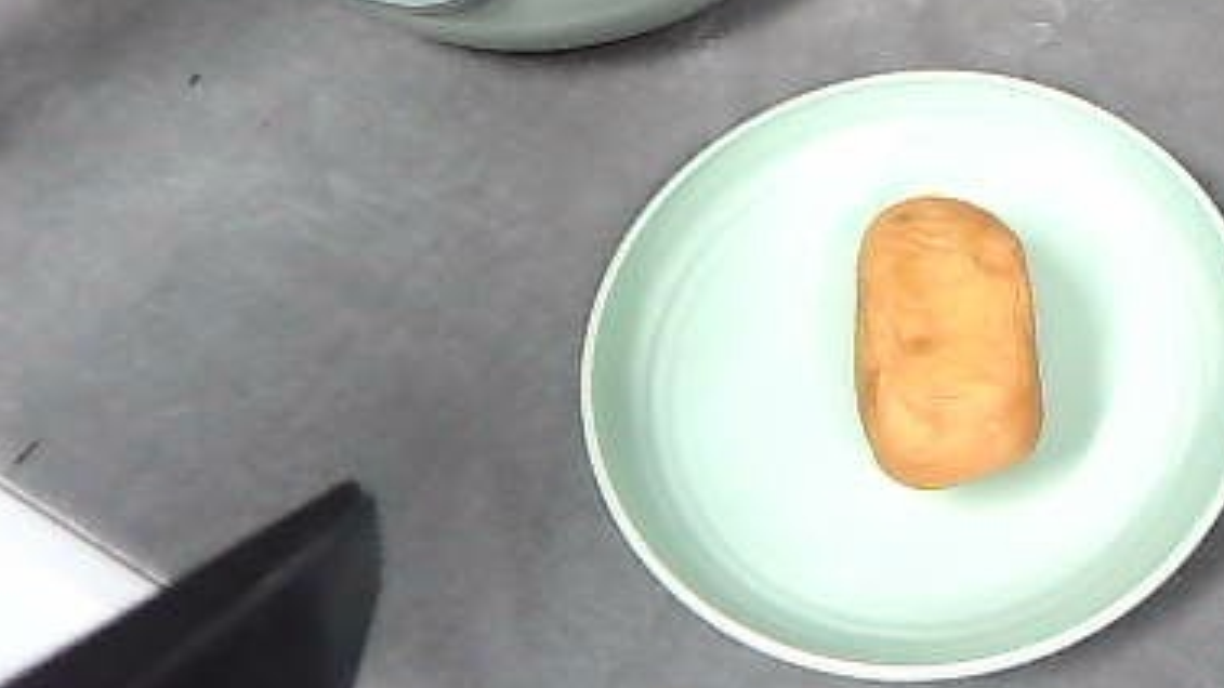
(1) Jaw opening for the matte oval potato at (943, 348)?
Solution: Around 4.8 centimeters
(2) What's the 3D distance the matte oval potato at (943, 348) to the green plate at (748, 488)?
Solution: Around 8.0 centimeters
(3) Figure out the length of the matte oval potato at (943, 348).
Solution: Around 8.3 centimeters
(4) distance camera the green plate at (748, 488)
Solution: Around 43.1 centimeters
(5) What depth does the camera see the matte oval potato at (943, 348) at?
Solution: Around 39.4 centimeters
